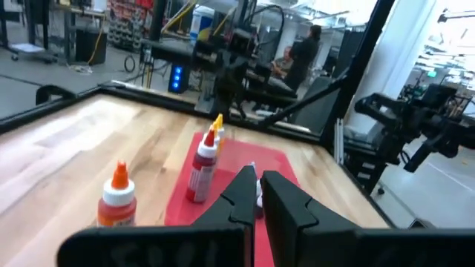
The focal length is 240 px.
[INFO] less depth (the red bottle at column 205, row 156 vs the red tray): the red bottle
